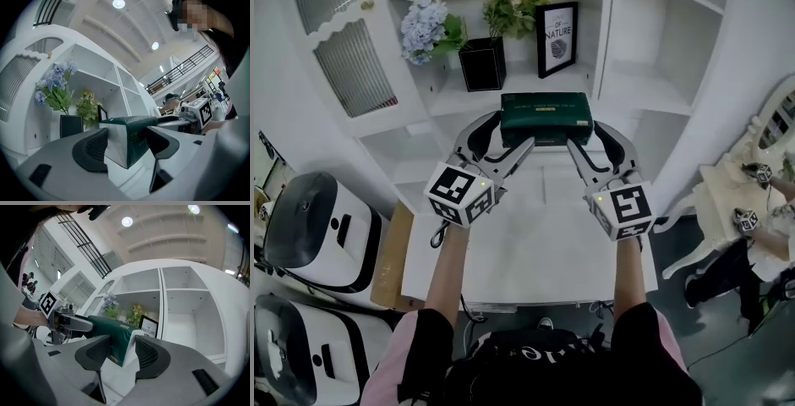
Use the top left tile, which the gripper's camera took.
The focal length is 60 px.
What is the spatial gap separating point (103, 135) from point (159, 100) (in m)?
4.646

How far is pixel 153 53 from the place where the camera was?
4379mm

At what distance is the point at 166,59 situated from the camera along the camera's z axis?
4110 millimetres

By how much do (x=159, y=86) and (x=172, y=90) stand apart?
109.9 centimetres

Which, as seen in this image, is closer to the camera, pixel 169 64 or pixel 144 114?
pixel 144 114

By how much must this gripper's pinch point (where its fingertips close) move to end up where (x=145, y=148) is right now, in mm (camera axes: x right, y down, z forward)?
(27, 33, -26)

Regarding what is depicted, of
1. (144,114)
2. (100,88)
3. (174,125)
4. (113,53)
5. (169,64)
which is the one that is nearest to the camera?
(174,125)

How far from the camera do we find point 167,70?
528.0 cm

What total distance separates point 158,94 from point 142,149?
4252 millimetres

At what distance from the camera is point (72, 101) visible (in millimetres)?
331

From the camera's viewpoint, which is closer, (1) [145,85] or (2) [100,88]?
(2) [100,88]

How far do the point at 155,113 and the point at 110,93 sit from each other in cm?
145.0

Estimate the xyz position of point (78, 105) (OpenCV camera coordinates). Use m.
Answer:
(-0.245, 0.029, 0.258)

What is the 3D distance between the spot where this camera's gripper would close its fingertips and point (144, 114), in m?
0.471

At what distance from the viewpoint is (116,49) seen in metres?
3.720

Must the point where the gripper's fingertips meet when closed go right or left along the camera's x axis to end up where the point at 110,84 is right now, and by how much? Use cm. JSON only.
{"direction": "left", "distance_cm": 10.8}

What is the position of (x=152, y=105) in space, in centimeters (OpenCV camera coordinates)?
(80.8, 17.1, 172.3)

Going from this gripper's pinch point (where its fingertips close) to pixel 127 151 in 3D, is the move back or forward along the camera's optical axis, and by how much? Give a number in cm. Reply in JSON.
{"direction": "back", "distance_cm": 4.6}

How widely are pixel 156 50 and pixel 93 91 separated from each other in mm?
6491

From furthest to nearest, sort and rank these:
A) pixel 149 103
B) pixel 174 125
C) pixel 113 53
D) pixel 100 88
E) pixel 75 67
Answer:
pixel 113 53 > pixel 149 103 > pixel 100 88 > pixel 75 67 > pixel 174 125

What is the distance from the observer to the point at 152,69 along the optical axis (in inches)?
192.84

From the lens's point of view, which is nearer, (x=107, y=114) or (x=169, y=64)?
(x=107, y=114)

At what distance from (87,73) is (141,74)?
5.843m

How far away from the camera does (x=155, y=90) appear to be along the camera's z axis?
422.9 cm

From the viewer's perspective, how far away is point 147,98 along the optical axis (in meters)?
1.684

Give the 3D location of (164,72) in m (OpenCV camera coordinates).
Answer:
(4.174, -2.932, 5.438)

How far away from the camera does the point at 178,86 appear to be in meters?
2.933
